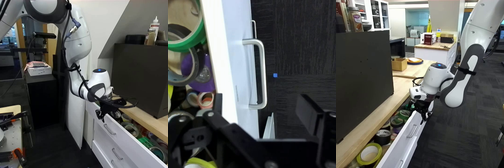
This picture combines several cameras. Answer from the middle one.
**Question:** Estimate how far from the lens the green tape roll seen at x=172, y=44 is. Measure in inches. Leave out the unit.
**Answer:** 8.1

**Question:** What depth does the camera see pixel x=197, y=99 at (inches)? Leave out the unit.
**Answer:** 12.2

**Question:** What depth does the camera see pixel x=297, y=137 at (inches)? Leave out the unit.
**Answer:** 47.4

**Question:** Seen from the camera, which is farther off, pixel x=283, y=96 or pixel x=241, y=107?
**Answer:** pixel x=283, y=96

